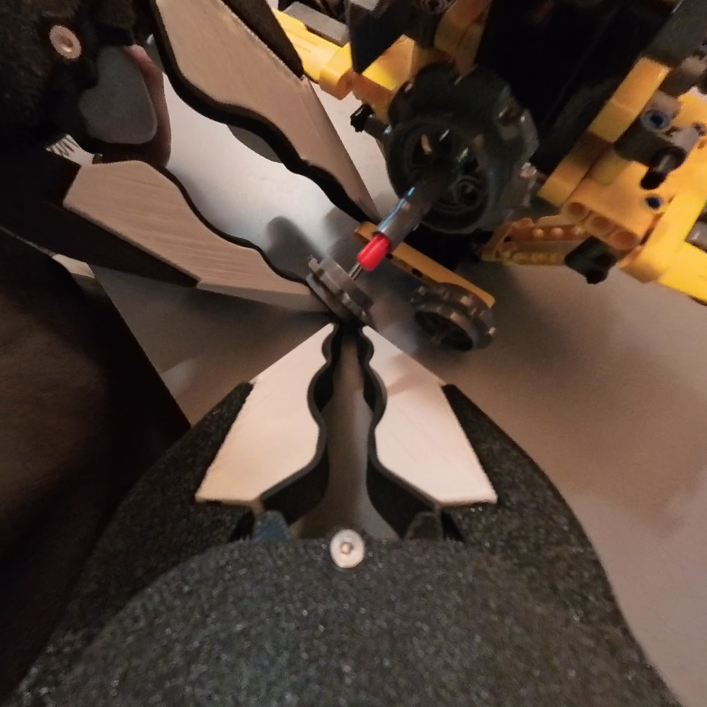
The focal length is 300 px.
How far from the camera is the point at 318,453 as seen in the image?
73mm

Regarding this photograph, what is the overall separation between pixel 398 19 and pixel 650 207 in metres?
0.080

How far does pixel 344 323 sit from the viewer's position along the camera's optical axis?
0.506 feet

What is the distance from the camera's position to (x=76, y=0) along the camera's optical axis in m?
0.073

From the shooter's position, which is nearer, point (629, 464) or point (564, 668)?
point (564, 668)

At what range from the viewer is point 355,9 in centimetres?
7.5

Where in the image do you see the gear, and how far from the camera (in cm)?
(338, 292), 13.4 cm

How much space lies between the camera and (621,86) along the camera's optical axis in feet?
0.233

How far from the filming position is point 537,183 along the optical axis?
3.44 inches

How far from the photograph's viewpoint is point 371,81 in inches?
3.83

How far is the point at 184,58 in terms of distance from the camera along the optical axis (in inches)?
3.48

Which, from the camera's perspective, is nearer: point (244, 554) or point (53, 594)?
point (244, 554)

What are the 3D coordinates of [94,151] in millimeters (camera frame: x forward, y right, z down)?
(105, -89, -70)

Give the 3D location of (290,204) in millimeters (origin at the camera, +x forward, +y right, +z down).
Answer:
(174, -36, -86)

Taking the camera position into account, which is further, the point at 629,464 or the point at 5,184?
the point at 629,464

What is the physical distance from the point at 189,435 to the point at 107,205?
74mm

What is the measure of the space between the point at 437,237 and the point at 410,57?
5.9cm

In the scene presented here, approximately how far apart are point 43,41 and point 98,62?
0.082ft
